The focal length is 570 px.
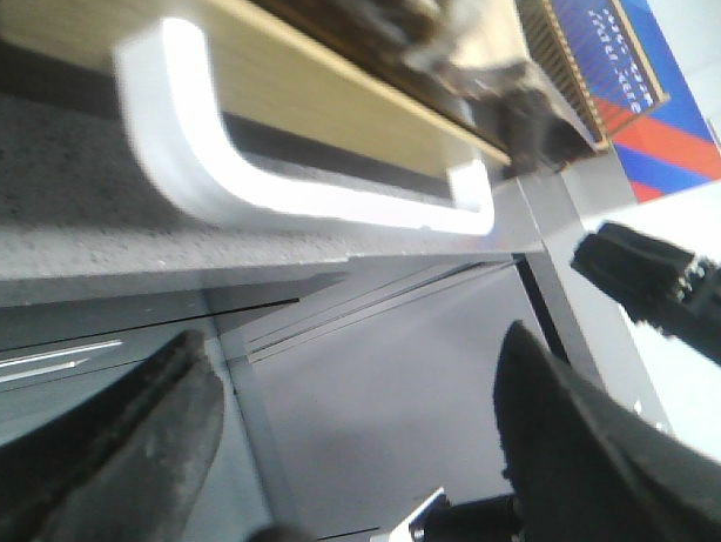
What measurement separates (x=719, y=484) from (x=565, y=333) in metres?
0.863

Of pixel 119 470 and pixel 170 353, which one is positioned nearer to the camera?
pixel 119 470

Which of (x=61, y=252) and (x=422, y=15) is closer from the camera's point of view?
(x=422, y=15)

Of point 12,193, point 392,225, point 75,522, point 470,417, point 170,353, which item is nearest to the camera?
point 75,522

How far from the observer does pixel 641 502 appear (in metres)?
0.069

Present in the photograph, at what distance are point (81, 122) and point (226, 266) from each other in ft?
0.299

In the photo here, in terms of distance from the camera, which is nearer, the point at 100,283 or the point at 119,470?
the point at 119,470

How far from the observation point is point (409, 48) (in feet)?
0.390

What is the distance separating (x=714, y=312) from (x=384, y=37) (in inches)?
14.15

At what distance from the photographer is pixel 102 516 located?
0.239 feet

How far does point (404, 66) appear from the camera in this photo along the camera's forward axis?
0.412 ft

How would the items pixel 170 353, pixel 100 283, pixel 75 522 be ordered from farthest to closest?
pixel 100 283 → pixel 170 353 → pixel 75 522

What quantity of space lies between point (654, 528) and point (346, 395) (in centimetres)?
101.9

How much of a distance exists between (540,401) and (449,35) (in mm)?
75

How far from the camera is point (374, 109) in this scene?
0.468 feet

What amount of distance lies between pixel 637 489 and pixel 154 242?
228 millimetres

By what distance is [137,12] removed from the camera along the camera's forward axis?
84 mm

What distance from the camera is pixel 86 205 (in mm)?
234

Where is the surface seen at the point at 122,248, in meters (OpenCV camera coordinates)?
(-0.099, -0.009, 0.242)

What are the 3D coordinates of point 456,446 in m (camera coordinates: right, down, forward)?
(0.158, 0.288, 0.967)

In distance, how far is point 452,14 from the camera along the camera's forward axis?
113mm

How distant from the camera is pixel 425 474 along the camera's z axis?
0.996m

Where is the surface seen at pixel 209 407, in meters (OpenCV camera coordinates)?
(-0.027, 0.025, 0.107)
